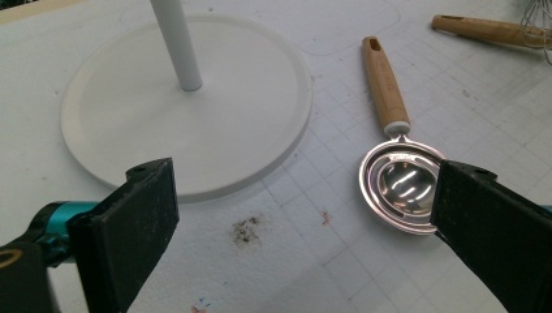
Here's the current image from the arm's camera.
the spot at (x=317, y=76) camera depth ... 27.1 cm
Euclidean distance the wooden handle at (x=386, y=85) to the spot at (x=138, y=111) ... 20.7 cm
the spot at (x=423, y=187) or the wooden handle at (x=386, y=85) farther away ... the wooden handle at (x=386, y=85)
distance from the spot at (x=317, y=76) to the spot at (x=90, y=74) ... 20.5 cm
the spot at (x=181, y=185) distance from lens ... 19.5 cm
